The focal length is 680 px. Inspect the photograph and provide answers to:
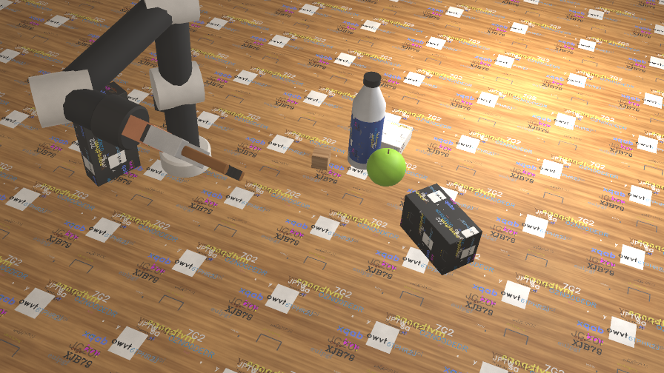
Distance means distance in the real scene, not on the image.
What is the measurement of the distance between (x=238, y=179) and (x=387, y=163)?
380 mm

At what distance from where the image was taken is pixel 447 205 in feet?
3.64

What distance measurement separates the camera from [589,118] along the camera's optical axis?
142.5 cm

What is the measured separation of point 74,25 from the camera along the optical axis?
5.183 feet

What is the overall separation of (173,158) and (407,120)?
476 millimetres

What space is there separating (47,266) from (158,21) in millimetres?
421

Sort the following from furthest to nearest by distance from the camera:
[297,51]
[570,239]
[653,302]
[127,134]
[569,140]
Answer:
1. [297,51]
2. [569,140]
3. [570,239]
4. [653,302]
5. [127,134]

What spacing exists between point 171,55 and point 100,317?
1.349 ft

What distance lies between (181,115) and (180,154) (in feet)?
1.05

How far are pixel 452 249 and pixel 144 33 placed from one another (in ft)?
1.84

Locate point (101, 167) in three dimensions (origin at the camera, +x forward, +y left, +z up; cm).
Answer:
(118.2, 39.9, 3.3)

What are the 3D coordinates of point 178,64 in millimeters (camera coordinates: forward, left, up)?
(1077, 241, 193)

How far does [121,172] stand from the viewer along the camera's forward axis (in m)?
1.22

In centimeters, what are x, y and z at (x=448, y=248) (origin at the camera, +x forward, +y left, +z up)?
(105.3, -18.0, -9.5)

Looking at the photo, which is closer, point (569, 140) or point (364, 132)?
point (364, 132)

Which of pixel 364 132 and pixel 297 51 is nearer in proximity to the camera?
pixel 364 132

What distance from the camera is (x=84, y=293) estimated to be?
3.398 feet

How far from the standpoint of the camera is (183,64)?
3.555ft

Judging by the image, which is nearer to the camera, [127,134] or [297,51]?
[127,134]

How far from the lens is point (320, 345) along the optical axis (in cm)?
99.1

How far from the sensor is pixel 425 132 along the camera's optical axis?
4.473 feet

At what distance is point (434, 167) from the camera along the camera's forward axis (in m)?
1.29

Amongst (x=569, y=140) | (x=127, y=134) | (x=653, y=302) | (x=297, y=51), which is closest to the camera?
(x=127, y=134)
